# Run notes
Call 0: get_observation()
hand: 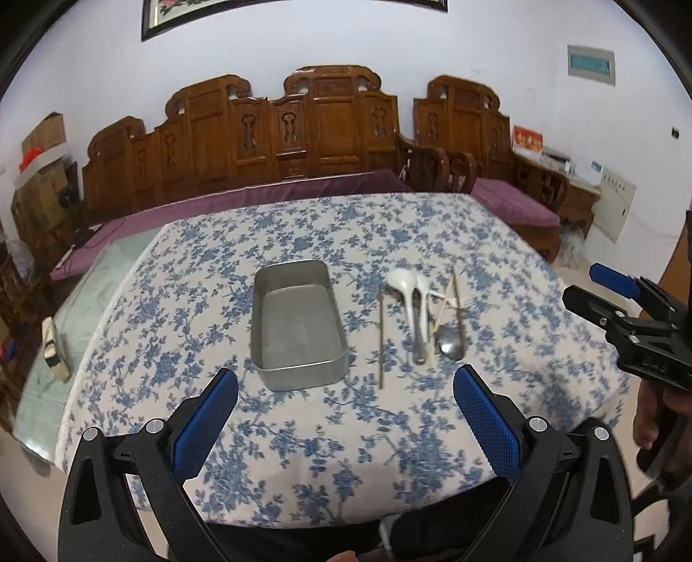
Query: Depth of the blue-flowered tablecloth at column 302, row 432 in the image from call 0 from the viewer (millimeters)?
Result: 286 millimetres
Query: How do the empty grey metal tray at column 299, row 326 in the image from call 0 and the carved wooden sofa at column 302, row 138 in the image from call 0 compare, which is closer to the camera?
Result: The empty grey metal tray
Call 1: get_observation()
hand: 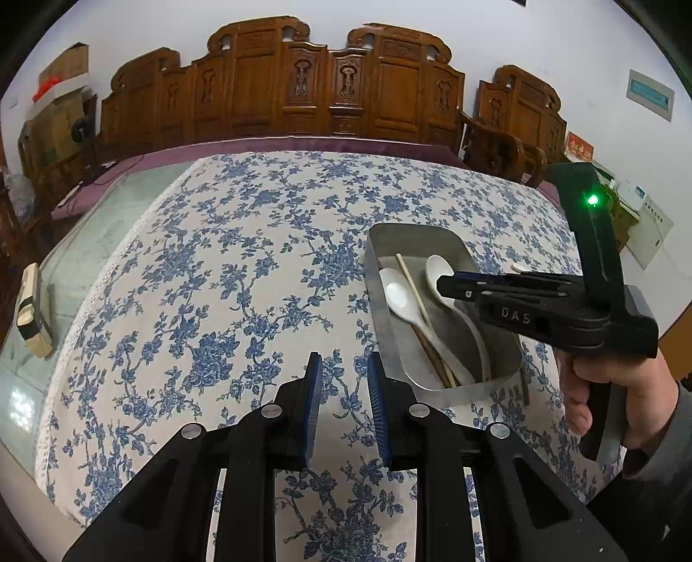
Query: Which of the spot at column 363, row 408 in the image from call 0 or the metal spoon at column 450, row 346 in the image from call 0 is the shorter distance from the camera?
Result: The spot at column 363, row 408 in the image from call 0
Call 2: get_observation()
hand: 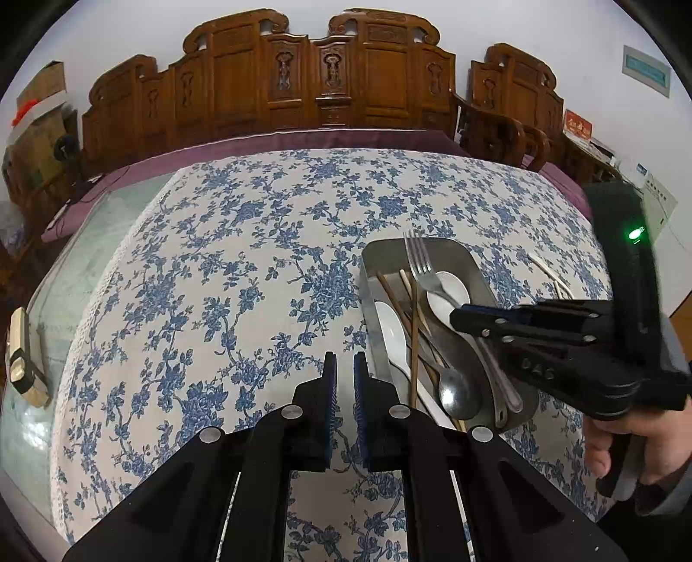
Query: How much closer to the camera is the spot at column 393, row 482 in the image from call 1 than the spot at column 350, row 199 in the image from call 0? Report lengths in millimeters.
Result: 619 millimetres
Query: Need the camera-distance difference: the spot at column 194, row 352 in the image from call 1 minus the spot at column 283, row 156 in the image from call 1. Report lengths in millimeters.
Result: -356 millimetres
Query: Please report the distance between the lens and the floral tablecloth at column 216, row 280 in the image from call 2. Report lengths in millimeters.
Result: 304 millimetres
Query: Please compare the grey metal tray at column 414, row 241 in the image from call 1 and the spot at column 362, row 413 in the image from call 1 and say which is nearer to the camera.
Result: The spot at column 362, row 413 in the image from call 1
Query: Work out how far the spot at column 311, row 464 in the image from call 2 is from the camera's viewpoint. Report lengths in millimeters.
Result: 66 millimetres
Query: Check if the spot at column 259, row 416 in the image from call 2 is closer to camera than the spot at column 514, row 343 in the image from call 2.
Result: No
